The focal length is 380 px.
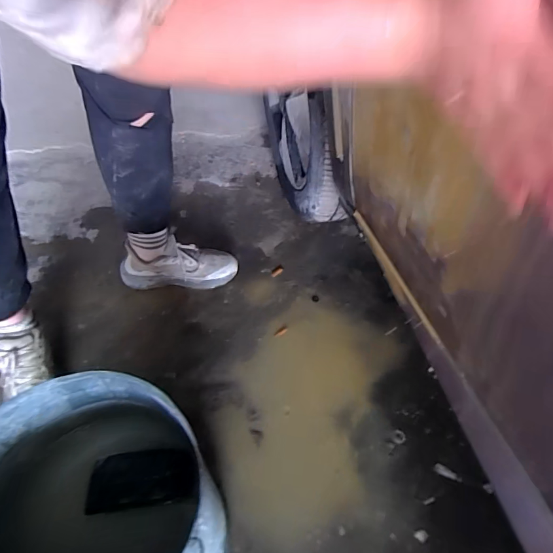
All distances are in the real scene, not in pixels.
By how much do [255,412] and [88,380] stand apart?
0.402 m

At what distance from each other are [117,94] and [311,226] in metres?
0.647

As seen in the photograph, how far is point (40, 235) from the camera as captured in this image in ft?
3.684

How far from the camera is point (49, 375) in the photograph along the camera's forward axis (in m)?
0.757

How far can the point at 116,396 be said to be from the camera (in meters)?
0.485

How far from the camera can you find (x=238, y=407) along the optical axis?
0.774m

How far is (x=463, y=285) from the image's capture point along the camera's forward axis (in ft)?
1.162

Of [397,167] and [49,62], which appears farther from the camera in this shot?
[49,62]

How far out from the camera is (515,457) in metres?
0.368

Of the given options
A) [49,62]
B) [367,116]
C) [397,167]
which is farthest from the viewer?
[49,62]

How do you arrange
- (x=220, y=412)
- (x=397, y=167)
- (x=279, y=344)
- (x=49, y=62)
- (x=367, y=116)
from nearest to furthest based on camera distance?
1. (x=397, y=167)
2. (x=367, y=116)
3. (x=220, y=412)
4. (x=279, y=344)
5. (x=49, y=62)

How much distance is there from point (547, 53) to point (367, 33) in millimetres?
112

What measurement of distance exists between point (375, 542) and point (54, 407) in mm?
551

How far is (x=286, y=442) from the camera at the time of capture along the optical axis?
2.412 feet

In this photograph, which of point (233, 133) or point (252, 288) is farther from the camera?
point (233, 133)

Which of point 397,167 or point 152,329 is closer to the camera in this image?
point 397,167

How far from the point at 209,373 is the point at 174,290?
26.8 cm

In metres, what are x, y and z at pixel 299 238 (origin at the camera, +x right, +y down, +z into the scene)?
(0.067, -0.110, 1.106)

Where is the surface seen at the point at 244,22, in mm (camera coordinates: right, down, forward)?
(-24, -190, 287)

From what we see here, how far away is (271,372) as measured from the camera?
2.736 ft

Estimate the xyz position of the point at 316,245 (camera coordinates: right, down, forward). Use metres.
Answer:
(0.115, -0.088, 1.089)

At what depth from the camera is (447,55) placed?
24.4cm

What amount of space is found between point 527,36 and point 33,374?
881 mm
